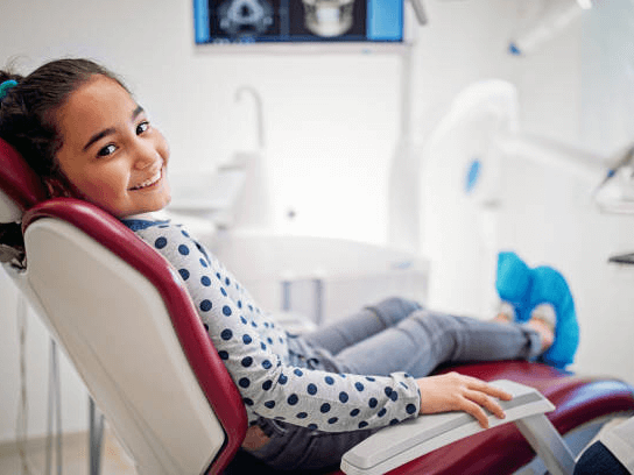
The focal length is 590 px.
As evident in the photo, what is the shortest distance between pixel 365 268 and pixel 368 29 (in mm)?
776

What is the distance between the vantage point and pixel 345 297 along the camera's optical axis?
1.88m

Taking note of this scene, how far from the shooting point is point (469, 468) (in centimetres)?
91

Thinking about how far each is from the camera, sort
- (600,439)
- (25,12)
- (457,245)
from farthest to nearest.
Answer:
(457,245) → (25,12) → (600,439)

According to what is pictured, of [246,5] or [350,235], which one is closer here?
[246,5]

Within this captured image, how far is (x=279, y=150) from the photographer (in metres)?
2.37

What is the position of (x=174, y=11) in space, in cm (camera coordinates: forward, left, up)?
(209, 50, 80)

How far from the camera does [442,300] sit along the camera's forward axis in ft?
9.12

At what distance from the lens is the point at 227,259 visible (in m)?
1.74

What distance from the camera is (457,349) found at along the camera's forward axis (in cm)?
120

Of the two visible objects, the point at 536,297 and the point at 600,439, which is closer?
the point at 600,439

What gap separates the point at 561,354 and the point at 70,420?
168cm

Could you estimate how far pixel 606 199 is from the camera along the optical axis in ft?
4.96

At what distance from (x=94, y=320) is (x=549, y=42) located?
2.43m

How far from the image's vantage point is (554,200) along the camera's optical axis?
2.56 metres

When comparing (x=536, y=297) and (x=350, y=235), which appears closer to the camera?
(x=536, y=297)

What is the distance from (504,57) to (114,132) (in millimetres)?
2252

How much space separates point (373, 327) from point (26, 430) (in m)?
1.33

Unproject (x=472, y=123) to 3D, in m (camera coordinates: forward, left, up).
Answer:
(2.01, -0.53, 0.39)

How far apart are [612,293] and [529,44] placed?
3.25ft

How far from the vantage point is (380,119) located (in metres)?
2.46

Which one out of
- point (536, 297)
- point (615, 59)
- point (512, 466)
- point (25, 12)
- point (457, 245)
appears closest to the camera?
point (512, 466)

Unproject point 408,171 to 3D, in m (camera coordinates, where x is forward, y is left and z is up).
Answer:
(1.86, -0.29, 0.21)
